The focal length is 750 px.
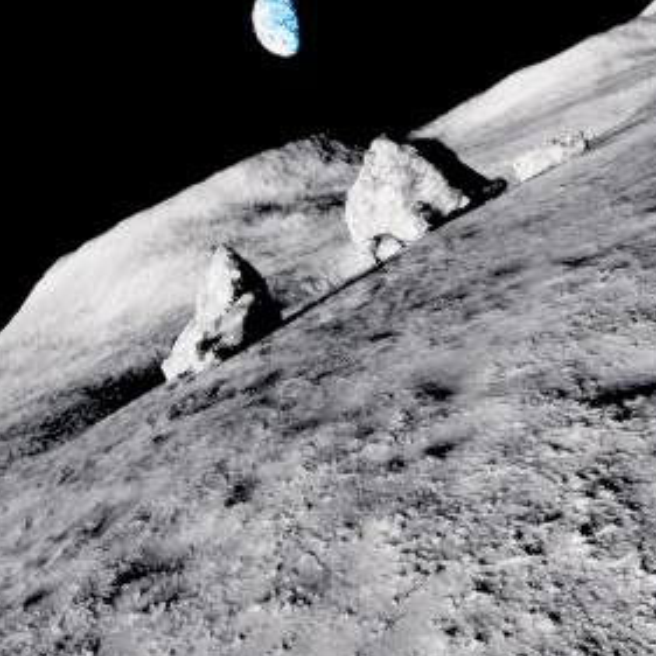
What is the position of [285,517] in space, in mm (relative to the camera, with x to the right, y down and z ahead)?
(-273, 1390, 5573)

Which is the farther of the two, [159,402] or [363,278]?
[363,278]

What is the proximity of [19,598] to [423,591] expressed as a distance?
16.7 feet

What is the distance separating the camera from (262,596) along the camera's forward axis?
4564 millimetres

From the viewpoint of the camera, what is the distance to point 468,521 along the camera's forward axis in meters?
3.96

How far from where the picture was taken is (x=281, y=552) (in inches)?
198

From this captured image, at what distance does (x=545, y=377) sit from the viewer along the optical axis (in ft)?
17.3

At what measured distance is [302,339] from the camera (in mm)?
15497

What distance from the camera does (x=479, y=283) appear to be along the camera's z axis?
10.2 meters

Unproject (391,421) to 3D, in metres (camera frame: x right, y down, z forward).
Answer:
(0.56, 0.79, 6.28)

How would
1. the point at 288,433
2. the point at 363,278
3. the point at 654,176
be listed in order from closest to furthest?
1. the point at 288,433
2. the point at 654,176
3. the point at 363,278

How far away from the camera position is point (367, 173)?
127ft

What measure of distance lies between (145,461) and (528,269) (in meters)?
5.88

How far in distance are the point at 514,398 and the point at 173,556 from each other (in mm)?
2968

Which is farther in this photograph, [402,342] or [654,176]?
[654,176]

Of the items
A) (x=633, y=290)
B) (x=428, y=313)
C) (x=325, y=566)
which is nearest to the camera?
(x=325, y=566)

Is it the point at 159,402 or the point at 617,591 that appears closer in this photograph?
the point at 617,591

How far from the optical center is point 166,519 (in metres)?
7.23

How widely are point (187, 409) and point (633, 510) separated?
1174cm

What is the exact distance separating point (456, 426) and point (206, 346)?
53.0ft

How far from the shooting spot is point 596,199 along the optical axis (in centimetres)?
1194

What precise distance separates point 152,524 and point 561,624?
17.1ft

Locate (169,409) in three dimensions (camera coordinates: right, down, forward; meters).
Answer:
(-3.14, 1.72, 16.29)
